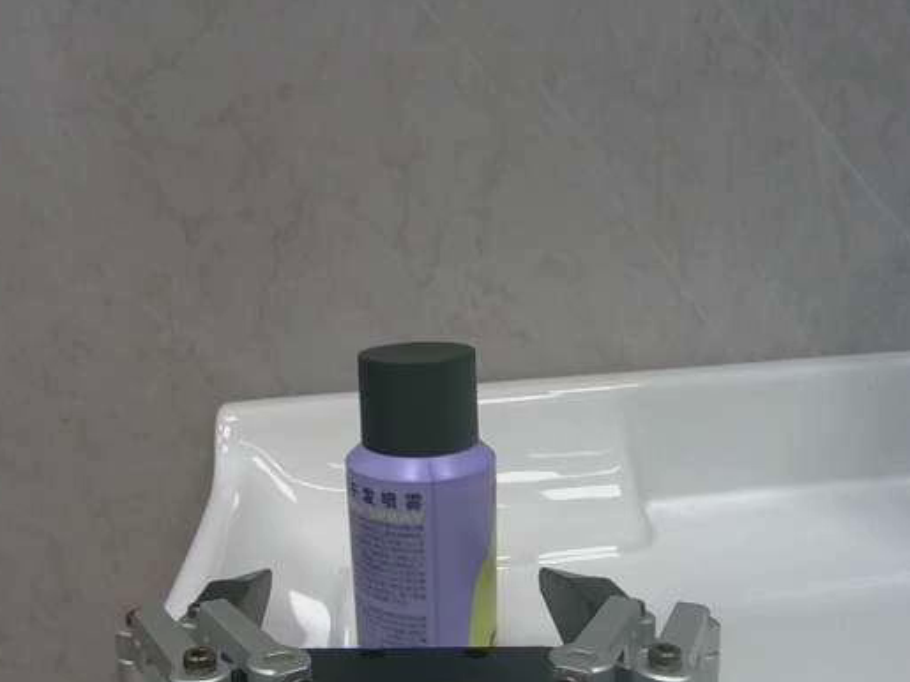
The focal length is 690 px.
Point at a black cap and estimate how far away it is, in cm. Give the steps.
Location: (417, 384)
Opposite edges: (361, 401), (476, 397)
Span in pixels = √((476 − 361)² + (401 − 397)²) = 115 px
Physical span ≈ 3.2 cm
Distance = focal length × physical span / span in pixels = 690 × 3.2 / 115 = 19.2 cm
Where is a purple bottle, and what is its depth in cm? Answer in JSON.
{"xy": [423, 470], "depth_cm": 18.9}
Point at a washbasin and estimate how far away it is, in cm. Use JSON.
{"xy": [751, 490], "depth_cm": 37.6}
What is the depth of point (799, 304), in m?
0.38
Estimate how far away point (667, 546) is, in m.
0.34
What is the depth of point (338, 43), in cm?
33.3
